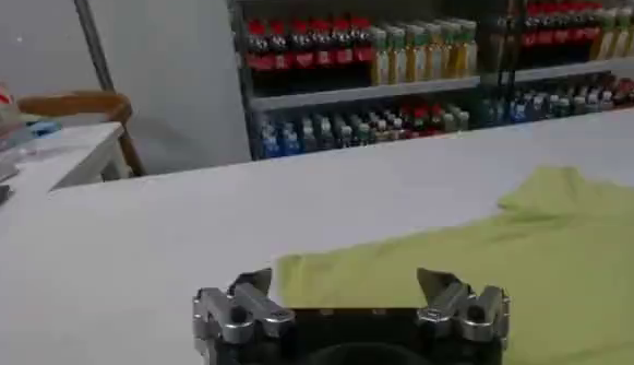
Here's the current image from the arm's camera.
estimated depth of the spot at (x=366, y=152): 61.9 cm
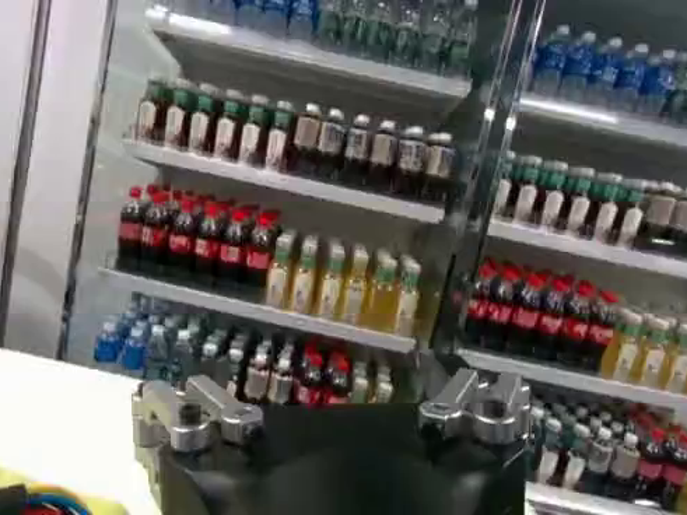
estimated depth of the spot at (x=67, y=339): 117.4 cm
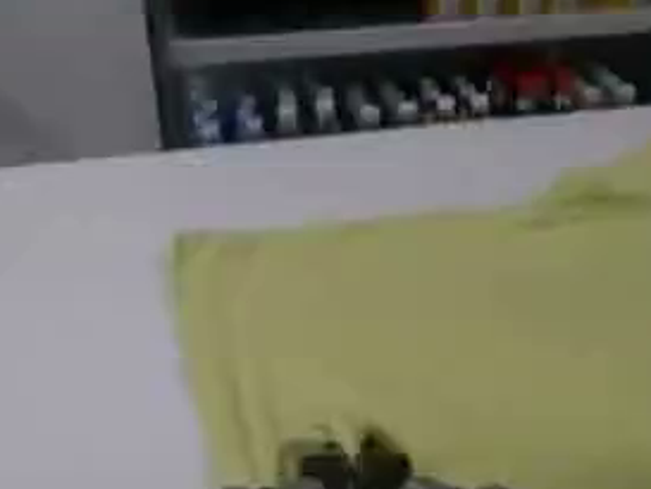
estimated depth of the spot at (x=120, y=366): 40.2 cm
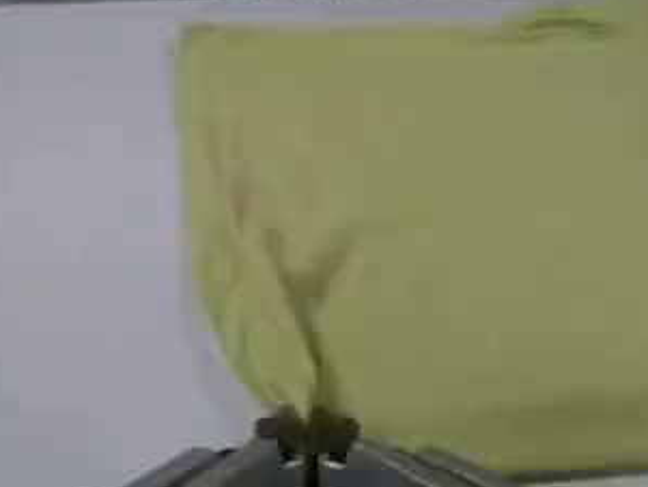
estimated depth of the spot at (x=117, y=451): 22.4 cm
